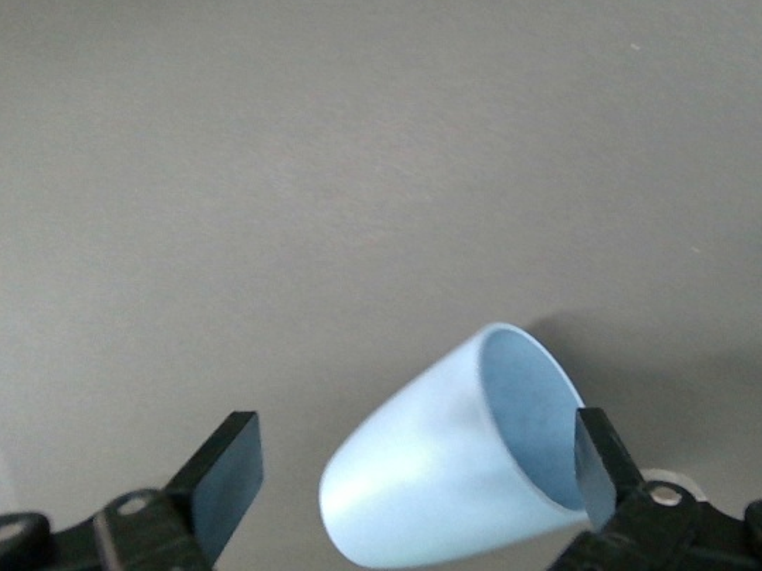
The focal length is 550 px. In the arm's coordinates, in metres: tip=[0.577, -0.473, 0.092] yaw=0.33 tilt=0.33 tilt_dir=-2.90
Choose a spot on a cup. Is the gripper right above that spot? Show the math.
Cup: at (457, 471)
Where the gripper would land: (449, 413)
Error right in the image ~ 0.004 m
Error up in the image ~ -0.018 m
Image right, in the arm's axes = (cos(yaw), sin(yaw)) = (cos(0.33), sin(0.33)) = (0.946, 0.324)
Image up, in the arm's axes = (-sin(yaw), cos(yaw)) = (-0.324, 0.946)
Move = error right * image right + error up * image up = 0.004 * (0.946, 0.324) + (-0.018) * (-0.324, 0.946) = (0.010, -0.016) m
Target = tip + move = (0.577, -0.473) + (0.010, -0.016) = (0.587, -0.489) m
Length of the move = sqrt(0.010**2 + (-0.016)**2) = 0.019 m
Lined up (within 0.02 m)? 0.019 < 0.02, so yes
